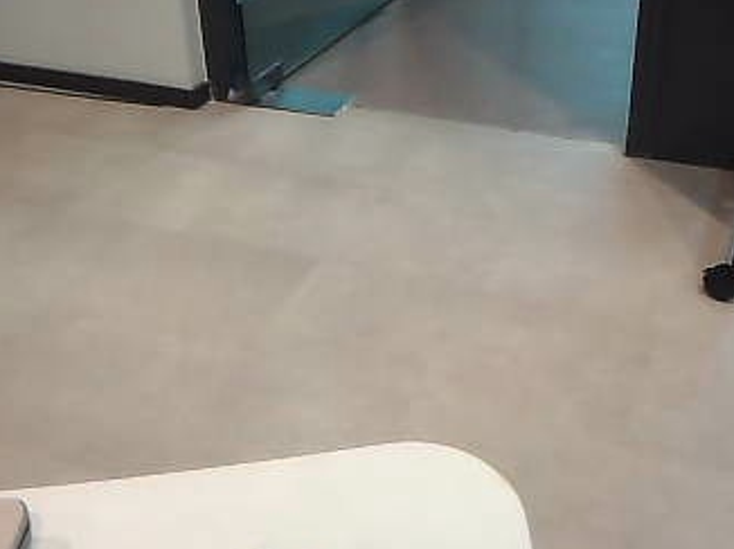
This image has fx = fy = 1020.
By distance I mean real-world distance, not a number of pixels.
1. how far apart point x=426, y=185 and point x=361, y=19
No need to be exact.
1.2 m
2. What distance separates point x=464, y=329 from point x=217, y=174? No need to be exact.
0.8 m
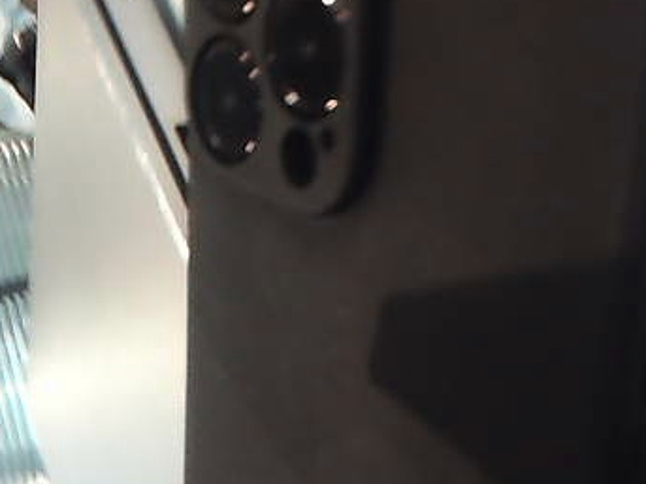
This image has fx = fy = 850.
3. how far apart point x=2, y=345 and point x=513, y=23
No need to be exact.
2.3 m
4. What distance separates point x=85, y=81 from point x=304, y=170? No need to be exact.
0.1 m
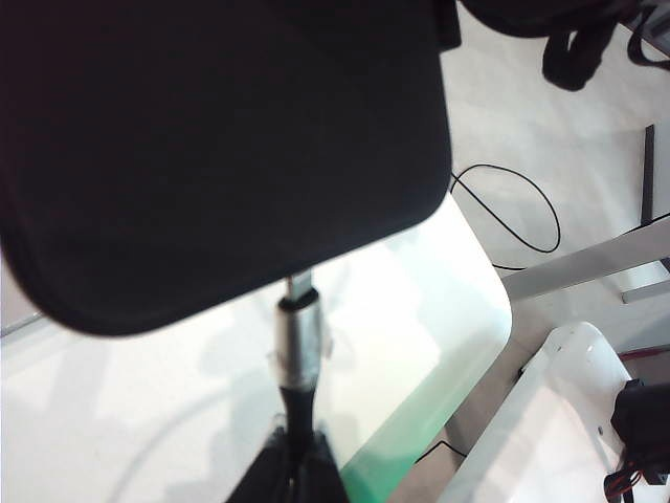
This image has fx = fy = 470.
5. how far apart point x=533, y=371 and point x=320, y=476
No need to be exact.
0.3 m
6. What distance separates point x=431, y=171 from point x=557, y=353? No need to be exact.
0.3 m
